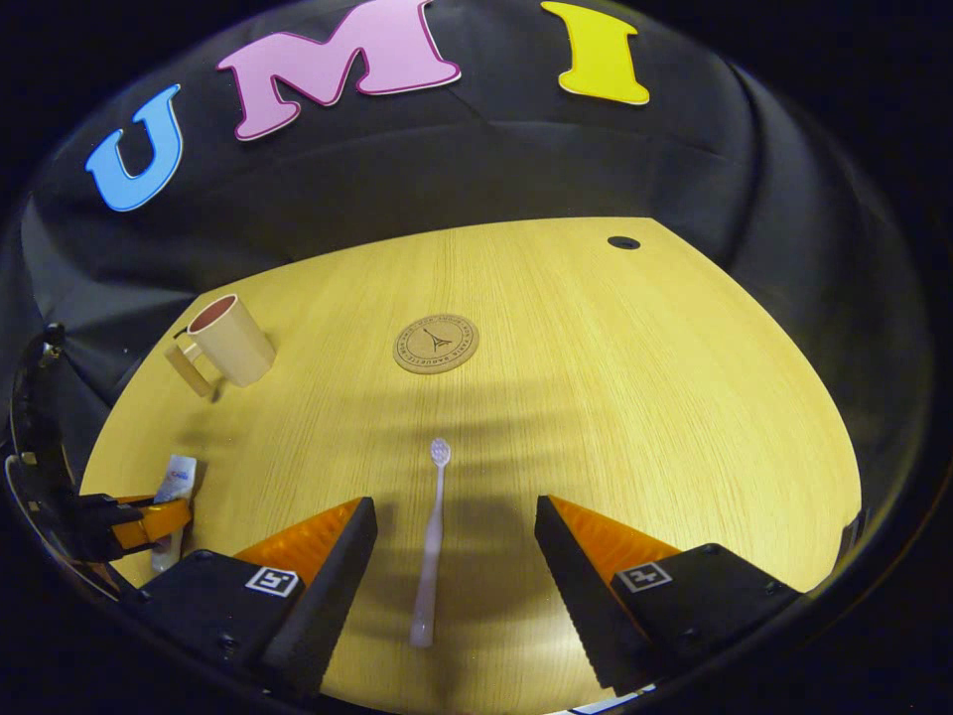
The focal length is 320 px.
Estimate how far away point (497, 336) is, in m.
0.328
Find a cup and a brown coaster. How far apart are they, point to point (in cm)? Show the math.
Cup: pixel (225, 334), depth ≈ 29.8 cm
Brown coaster: pixel (437, 344), depth ≈ 33.7 cm
Difference across the image ≈ 23.8 cm
Depth difference = 33.7 − 29.8 = 3.9 cm
Total distance = √(difference across the image² + depth difference²) = √(23.8² + 3.9²) = 24.1 cm
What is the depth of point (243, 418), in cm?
31.5
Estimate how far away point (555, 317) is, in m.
0.332
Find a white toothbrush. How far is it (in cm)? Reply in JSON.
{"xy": [424, 607], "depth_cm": 15.1}
